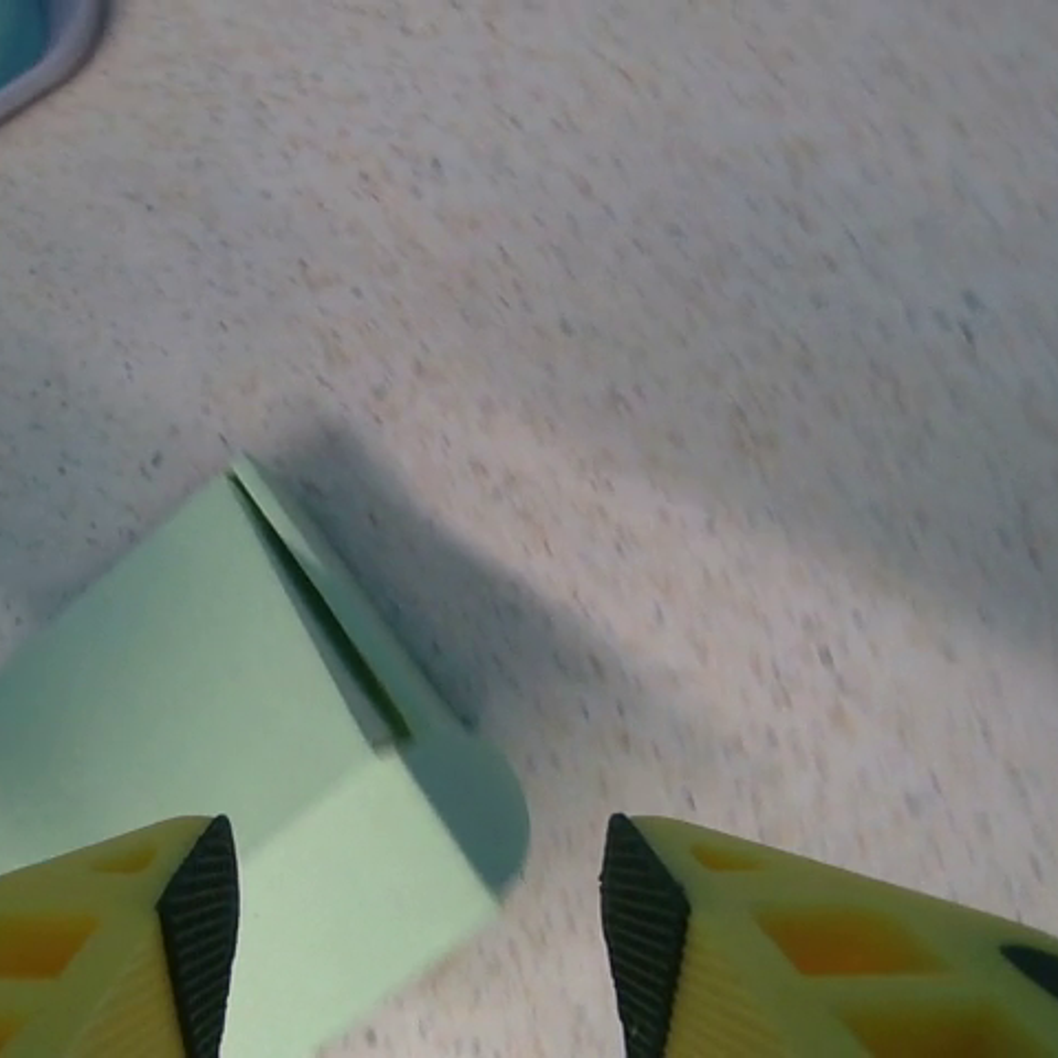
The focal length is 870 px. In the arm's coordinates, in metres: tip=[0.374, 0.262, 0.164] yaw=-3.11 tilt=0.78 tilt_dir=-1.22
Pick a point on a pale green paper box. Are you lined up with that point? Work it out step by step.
Pale green paper box: at (223, 677)
Spot straight below the gripper: (586, 806)
Offset right in the image ≈ -0.080 m
Offset up in the image ≈ 0.033 m
Image right, in the arm's axes = (cos(yaw), sin(yaw)) = (cos(-3.11), sin(-3.11)) = (-1.000, -0.032)
Image up, in the arm's axes = (-sin(yaw), cos(yaw)) = (0.032, -1.000)
Move = offset right × image right + offset up × image up = -0.080 × (-1.000, -0.032) + 0.033 × (0.032, -1.000) = (0.081, -0.030) m
Goal = tip + move = (0.374, 0.262) + (0.081, -0.030) = (0.455, 0.232) m
Length of the move = √(0.081² + (-0.030)²) = 0.086 m
Lined up (within 0.02 m)? 0.086 ≥ 0.02, so no
